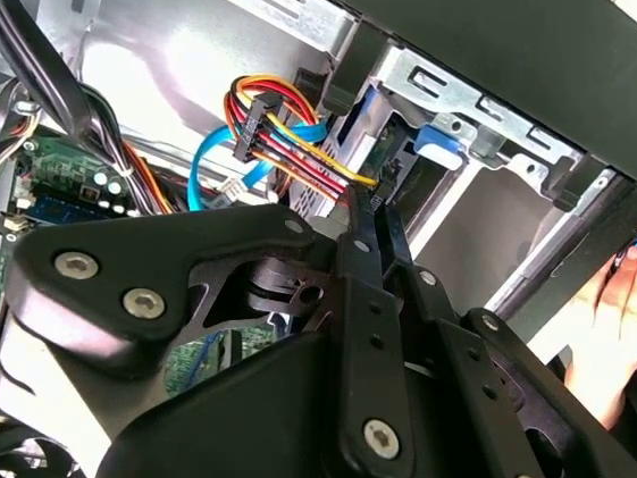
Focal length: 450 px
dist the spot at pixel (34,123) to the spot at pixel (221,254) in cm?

23.3 centimetres

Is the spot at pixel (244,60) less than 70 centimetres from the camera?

yes

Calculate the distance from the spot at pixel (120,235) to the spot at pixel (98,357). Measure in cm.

2.3 centimetres

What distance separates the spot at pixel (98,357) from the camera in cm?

6.7 centimetres

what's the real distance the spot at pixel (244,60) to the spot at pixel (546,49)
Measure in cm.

20.0 centimetres

